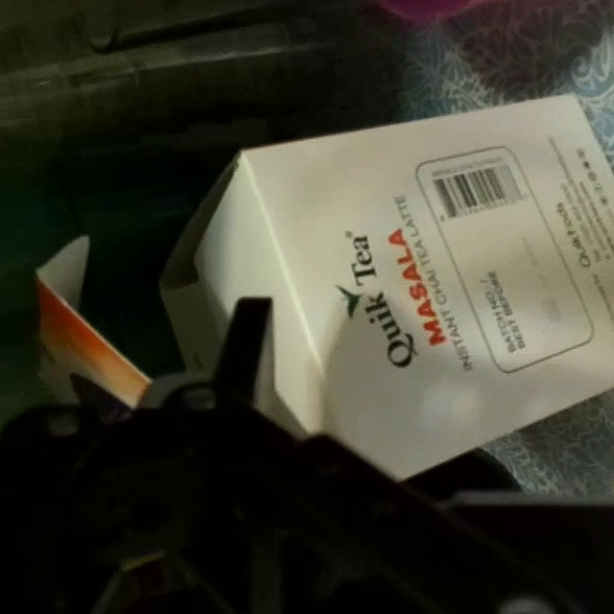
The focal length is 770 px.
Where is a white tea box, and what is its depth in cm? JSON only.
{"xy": [481, 269], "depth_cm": 22.2}
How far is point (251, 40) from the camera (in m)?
0.383
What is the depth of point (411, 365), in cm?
20.3
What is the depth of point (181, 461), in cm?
10.9
